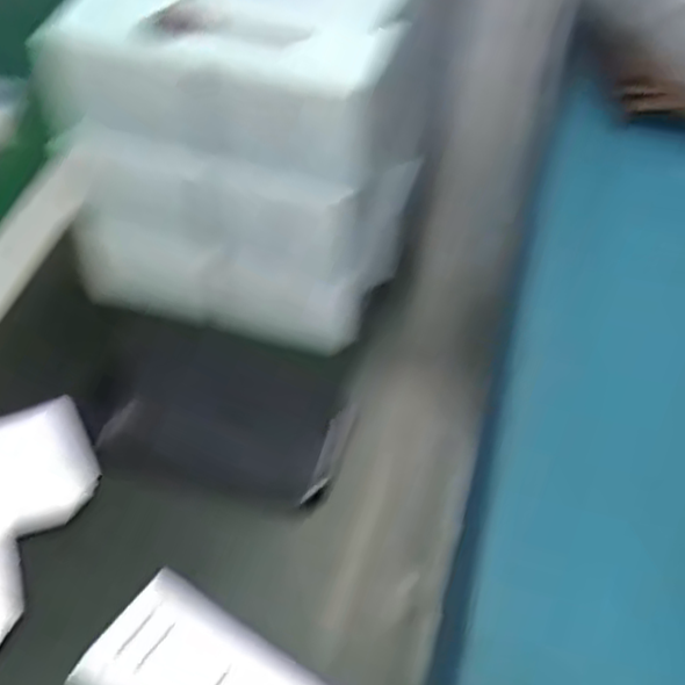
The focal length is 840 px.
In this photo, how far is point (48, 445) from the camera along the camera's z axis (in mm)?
438

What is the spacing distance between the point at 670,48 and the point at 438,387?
0.303 meters

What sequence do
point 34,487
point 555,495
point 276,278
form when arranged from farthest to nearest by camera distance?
point 555,495 → point 276,278 → point 34,487

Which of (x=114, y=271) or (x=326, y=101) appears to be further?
(x=114, y=271)

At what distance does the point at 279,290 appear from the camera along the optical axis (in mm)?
502

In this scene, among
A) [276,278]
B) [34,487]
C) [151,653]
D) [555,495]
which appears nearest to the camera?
[151,653]

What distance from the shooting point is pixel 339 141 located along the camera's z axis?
0.419 m

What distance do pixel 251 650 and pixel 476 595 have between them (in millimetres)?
372

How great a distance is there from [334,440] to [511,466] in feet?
0.843

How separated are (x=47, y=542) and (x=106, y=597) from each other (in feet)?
0.140

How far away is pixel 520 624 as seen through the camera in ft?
2.345

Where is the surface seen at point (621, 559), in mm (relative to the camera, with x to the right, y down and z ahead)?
(231, 179, 688)

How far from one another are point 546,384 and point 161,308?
29.2 cm

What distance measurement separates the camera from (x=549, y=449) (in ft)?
2.169

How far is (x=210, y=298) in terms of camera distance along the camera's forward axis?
51.5 cm

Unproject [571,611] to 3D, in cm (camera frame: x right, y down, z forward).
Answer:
(19.5, 22.9, 70.4)

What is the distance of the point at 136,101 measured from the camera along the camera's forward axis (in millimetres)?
425

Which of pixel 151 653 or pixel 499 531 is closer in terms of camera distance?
pixel 151 653

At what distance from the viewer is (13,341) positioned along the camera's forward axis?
0.665m

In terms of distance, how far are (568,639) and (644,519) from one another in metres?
0.130

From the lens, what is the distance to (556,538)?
690mm

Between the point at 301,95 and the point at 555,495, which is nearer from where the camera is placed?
the point at 301,95

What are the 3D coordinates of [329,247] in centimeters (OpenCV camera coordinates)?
(-0.8, -5.3, 47.6)
